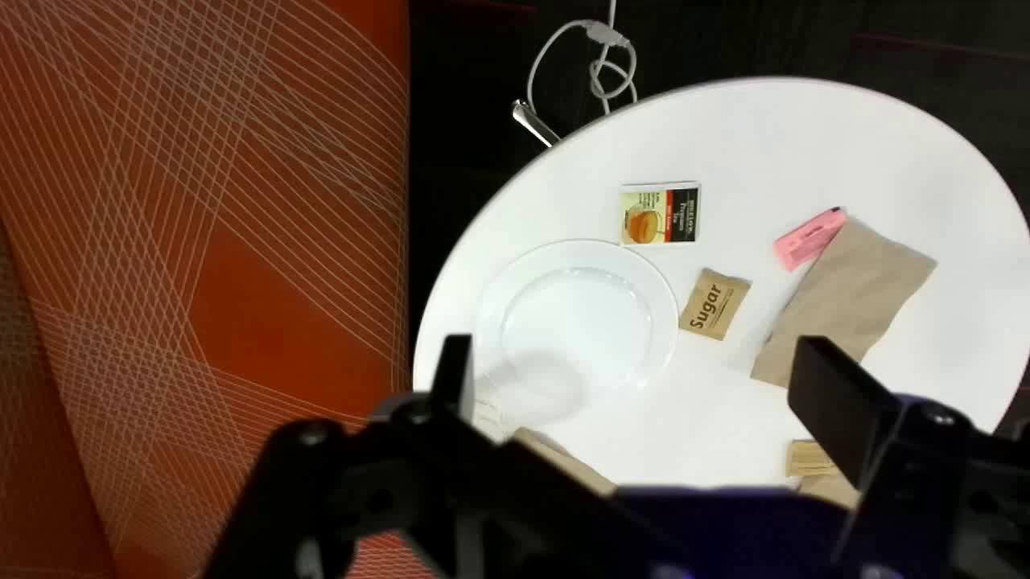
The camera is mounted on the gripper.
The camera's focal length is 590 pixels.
the depth at the sugar packet at (714, 305) (millimeters)?
537 mm
Wider than 30 mm? I mean the sugar packet at (714, 305).
yes
dist the tea packet at (660, 213) to the sugar packet at (714, 305) (millimeters)?
106 mm
